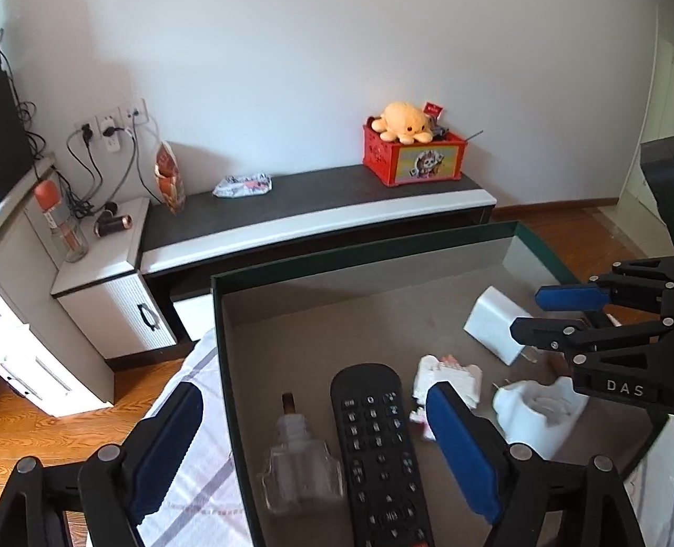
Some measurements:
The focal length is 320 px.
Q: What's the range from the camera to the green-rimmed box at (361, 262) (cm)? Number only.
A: 24.5
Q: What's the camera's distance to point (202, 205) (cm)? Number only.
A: 97.6
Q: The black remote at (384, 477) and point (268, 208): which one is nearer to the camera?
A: black remote at (384, 477)
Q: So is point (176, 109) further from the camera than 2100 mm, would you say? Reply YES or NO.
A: NO
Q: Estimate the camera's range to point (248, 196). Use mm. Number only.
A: 1007
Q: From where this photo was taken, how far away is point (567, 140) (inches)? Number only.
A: 58.3
